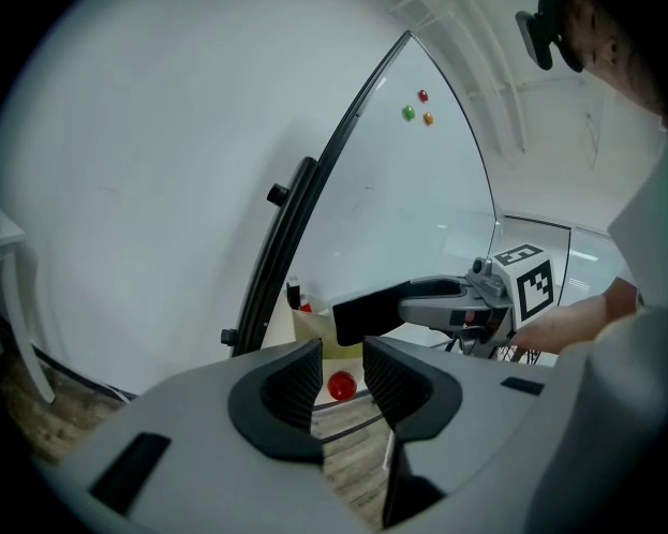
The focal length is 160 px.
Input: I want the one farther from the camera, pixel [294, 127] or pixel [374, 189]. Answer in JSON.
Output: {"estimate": "pixel [374, 189]"}
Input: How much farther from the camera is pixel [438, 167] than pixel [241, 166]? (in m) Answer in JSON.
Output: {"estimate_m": 0.158}
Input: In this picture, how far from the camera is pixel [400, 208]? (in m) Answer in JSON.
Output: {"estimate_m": 0.279}
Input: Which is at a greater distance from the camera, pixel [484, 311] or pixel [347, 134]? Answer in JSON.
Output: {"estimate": "pixel [347, 134]"}
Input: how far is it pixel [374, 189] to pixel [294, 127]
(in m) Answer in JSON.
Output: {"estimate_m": 0.148}
